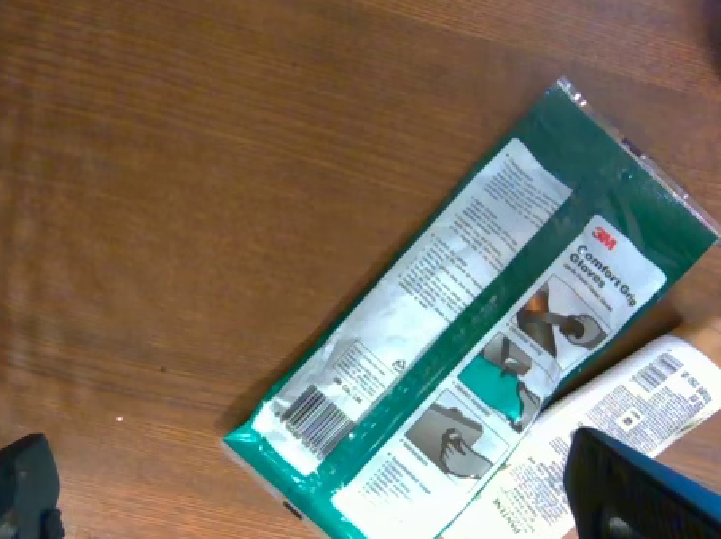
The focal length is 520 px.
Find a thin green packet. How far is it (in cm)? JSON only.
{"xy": [565, 234], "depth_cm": 31.9}
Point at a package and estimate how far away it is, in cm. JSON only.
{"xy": [654, 396], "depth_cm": 30.6}
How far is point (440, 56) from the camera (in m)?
0.325
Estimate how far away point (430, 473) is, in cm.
31.7
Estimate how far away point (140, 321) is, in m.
0.324
